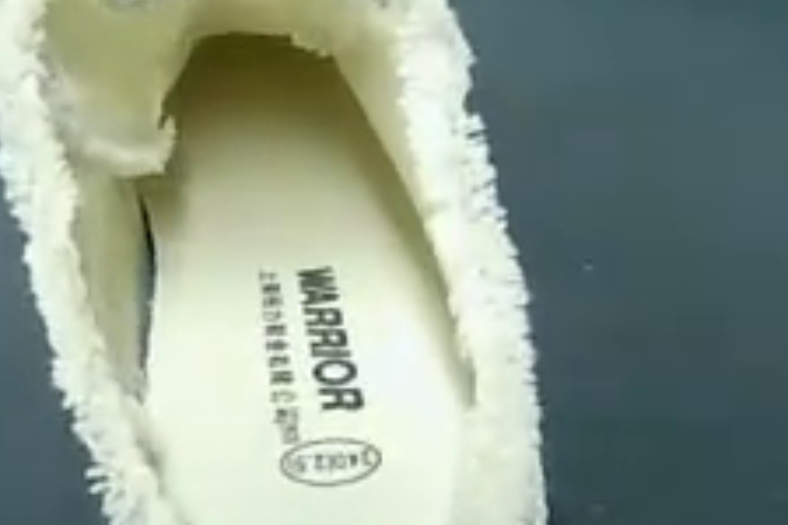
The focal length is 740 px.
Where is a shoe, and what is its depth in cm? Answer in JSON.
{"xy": [365, 274], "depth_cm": 15.9}
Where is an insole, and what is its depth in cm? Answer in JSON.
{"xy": [302, 372], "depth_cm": 14.3}
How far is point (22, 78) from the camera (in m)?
0.120
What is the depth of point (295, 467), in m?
0.125
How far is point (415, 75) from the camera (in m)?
0.127
